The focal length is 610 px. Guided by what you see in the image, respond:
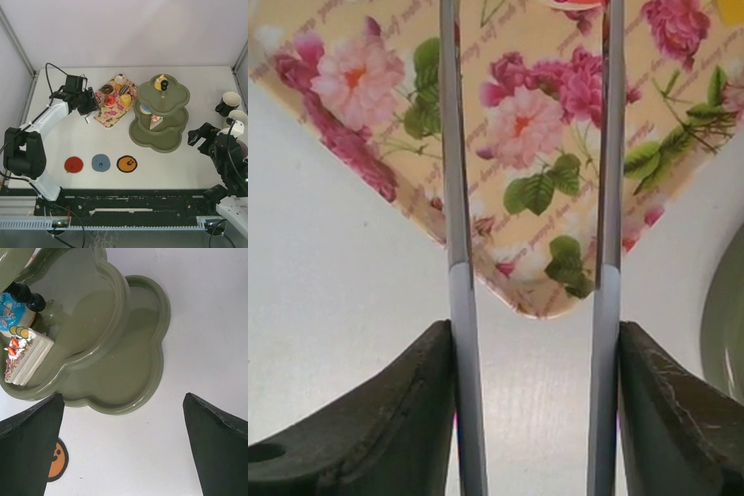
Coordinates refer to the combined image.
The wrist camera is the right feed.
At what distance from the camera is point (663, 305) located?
0.299 m

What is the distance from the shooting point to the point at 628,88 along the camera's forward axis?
0.257 m

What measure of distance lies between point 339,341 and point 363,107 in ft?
0.308

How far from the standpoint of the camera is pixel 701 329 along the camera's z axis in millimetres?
310

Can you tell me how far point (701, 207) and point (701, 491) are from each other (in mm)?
247

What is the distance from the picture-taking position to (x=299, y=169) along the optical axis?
230 mm

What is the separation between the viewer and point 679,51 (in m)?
0.260

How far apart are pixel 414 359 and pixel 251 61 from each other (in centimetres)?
13.5

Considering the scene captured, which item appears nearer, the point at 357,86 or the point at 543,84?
the point at 357,86

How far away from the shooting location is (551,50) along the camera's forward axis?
0.794 feet

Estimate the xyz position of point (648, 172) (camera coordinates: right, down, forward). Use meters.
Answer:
(0.069, -0.034, 0.272)

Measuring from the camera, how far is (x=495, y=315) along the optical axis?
271 mm

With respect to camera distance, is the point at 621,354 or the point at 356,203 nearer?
the point at 621,354

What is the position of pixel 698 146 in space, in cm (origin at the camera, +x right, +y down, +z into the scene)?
(9.1, -4.5, 26.8)

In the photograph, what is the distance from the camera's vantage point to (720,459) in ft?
0.213

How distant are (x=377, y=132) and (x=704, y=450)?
7.39 inches

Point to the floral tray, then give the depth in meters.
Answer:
(350, 75), 0.223 meters

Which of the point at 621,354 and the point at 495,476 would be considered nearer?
the point at 621,354
